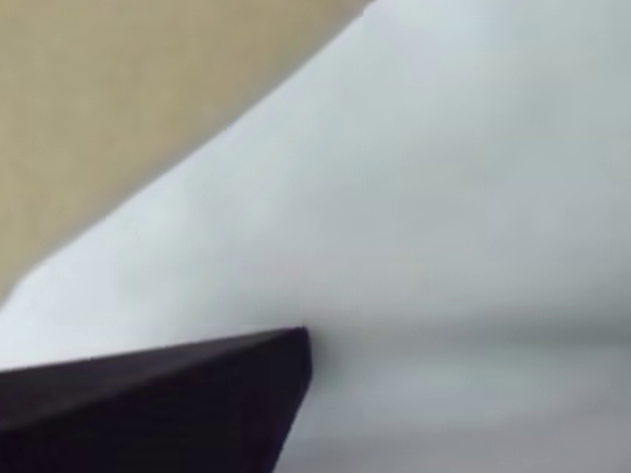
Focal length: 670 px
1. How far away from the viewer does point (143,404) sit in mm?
70 millimetres.
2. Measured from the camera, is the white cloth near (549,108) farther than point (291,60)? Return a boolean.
False
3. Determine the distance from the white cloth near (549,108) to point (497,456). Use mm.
64 millimetres.
